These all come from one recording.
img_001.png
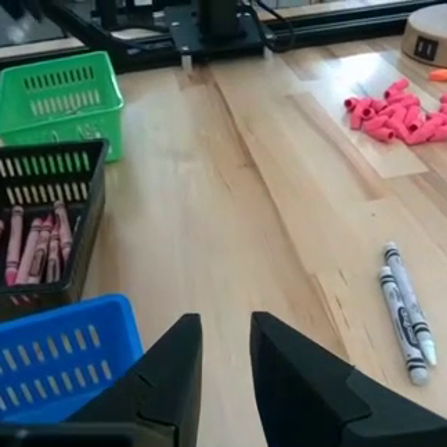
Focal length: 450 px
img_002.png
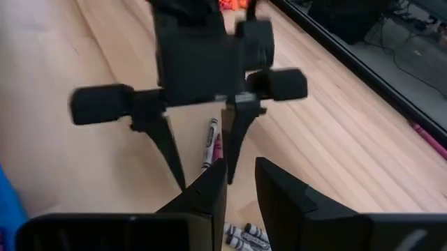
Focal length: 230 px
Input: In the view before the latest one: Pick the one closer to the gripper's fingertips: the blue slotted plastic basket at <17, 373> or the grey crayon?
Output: blue slotted plastic basket
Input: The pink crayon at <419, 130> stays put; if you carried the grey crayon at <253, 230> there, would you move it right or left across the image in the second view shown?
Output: right
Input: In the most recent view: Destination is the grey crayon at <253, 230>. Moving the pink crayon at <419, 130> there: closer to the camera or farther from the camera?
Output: closer
